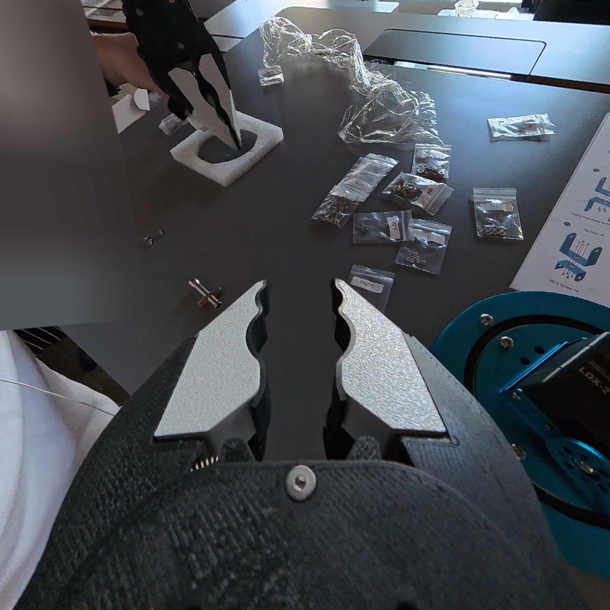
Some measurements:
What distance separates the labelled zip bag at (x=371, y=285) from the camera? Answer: 9.6 inches
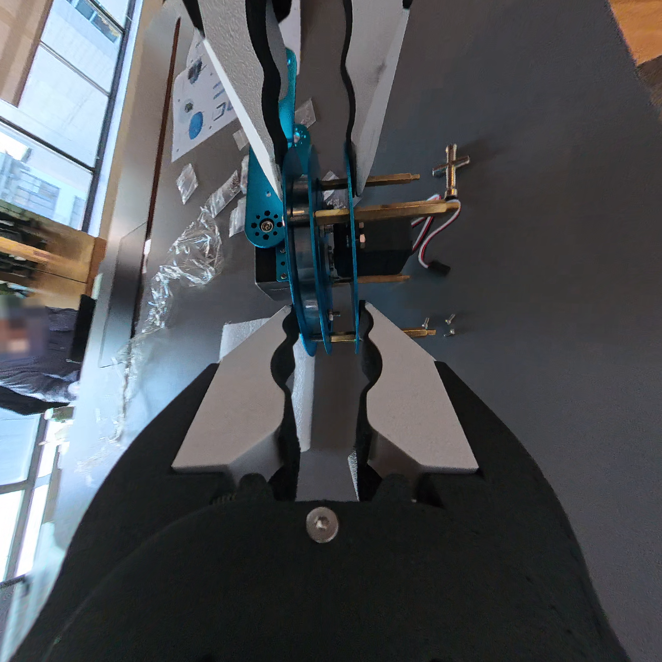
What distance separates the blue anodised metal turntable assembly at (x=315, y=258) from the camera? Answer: 4.8 inches
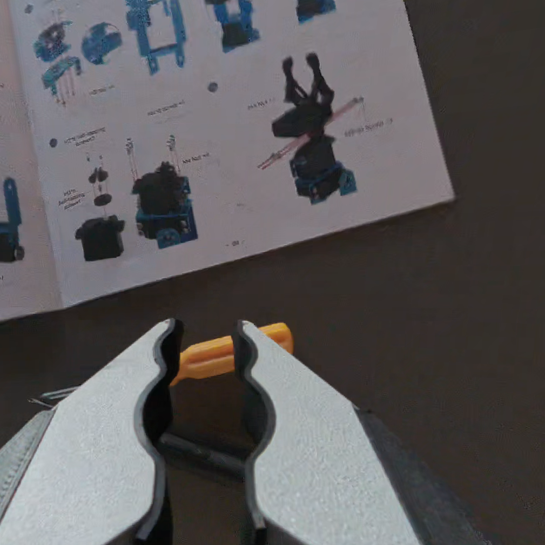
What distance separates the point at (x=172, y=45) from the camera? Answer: 10.4 inches
